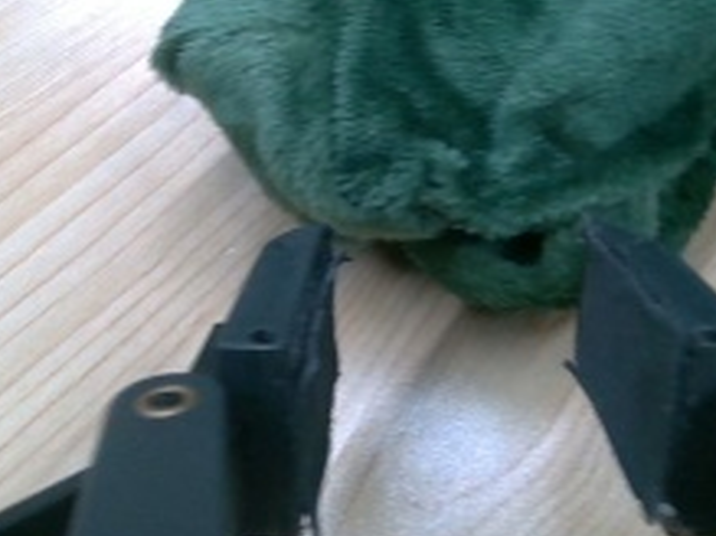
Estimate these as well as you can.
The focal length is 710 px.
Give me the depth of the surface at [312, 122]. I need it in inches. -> 4.3 inches
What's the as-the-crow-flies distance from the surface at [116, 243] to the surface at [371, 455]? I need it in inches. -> 3.0 inches
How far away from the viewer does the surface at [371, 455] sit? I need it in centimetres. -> 13.3 centimetres
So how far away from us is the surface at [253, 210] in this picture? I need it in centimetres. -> 16.5 centimetres
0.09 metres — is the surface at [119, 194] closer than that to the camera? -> no
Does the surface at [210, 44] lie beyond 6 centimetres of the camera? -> yes
